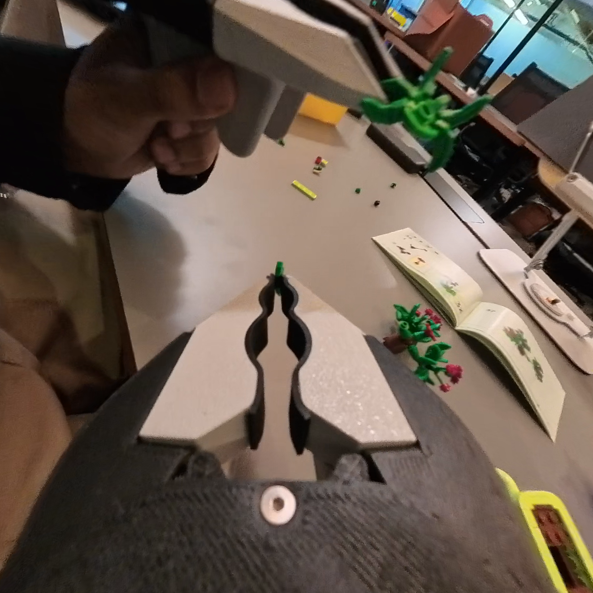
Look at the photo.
What is the depth separation between the green leaf sprig located at (x=420, y=111) and the instruction booklet located at (x=477, y=313), the farther of the two? I need it in inches.
Answer: 9.8 inches
From where this photo was taken, how far away is the yellow-green pot located at (x=578, y=565)? I need it in inches.
Answer: 6.4 inches
Is the spot at (x=12, y=193) further away from the camera than the spot at (x=173, y=302)?
Answer: Yes
What distance separates the spot at (x=530, y=212) from the camera? I need it in inches.
Answer: 137.2 inches
Checking: how far is the flower plant located at (x=416, y=336) from my camera right now? I need it in inches.
Answer: 9.3 inches
